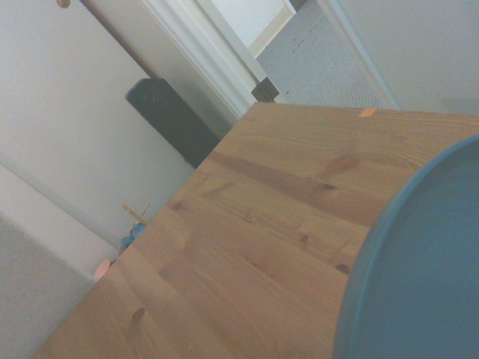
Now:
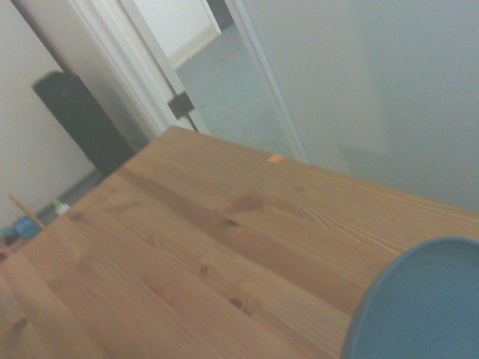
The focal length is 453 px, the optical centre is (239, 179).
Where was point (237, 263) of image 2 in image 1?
[339, 226]
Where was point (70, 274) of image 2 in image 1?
[177, 260]
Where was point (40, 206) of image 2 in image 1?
[151, 211]
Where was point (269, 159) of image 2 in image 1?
[360, 114]
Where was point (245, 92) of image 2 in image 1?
[329, 67]
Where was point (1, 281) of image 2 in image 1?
[118, 275]
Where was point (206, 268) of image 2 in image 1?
[306, 236]
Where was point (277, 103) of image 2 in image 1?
[363, 63]
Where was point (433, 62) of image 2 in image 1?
out of view
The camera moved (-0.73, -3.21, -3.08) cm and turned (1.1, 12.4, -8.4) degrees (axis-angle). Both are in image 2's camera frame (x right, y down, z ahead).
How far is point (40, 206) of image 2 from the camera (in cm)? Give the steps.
Same point in image 1: (151, 211)
Lens distortion: small
Without the rotation = (151, 211) rotated by (-1.1, -12.4, 8.4) degrees = (38, 201)
Shift in y = 201 - 206 = -5 px, too small to triangulate
Depth: about 272.2 cm
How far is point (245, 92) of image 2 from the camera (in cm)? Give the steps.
Same point in image 1: (329, 67)
Lens distortion: small
Without the rotation = (329, 67) rotated by (-1.1, -12.4, 8.4) degrees = (244, 85)
Shift in y = 85 - 92 = -7 px, too small to triangulate
Depth: about 307.4 cm
